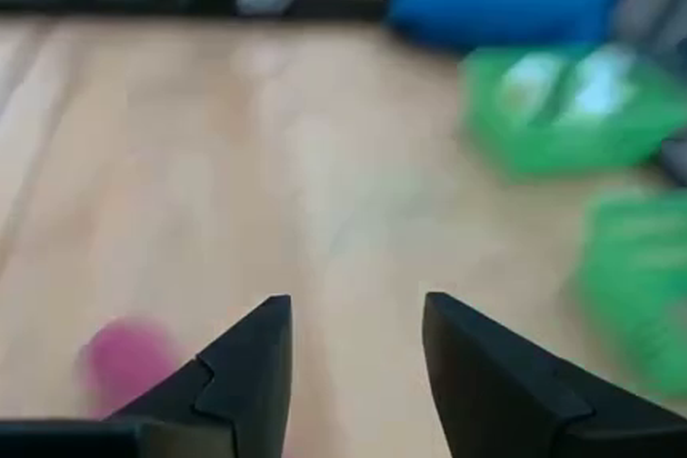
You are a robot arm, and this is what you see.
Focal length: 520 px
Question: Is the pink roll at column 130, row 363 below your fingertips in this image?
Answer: yes

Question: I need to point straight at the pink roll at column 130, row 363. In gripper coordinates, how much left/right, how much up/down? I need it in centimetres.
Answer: left: 8.8, down: 8.0

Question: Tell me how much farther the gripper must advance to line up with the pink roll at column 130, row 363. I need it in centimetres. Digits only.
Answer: 9.4

